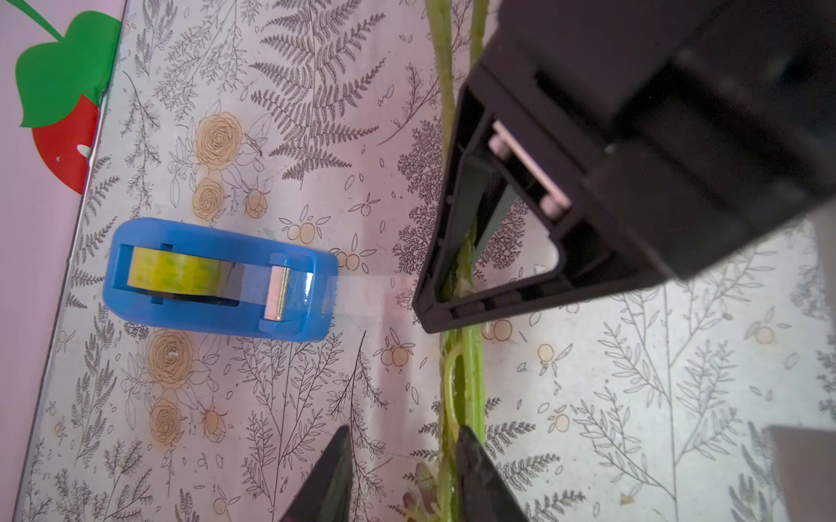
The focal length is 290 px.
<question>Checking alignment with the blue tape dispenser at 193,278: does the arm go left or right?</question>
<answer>left</answer>
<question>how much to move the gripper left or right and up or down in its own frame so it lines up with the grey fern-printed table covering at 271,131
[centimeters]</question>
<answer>left by 9.1 cm, then up by 7.8 cm</answer>
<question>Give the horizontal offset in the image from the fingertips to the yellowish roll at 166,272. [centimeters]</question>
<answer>left by 11.5 cm</answer>
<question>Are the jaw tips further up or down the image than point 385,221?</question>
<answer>down</answer>
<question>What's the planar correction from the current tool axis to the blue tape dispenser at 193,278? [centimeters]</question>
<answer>left by 10.6 cm, then up by 2.0 cm</answer>
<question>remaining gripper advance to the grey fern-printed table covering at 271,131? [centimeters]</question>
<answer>approximately 15.1 cm</answer>
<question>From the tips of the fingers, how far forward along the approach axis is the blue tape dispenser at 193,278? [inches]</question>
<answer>approximately 2.6 in</answer>
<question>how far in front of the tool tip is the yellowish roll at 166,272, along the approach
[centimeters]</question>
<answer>approximately 6.2 cm</answer>
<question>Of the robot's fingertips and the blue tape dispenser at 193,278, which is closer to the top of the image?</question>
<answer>the blue tape dispenser at 193,278</answer>
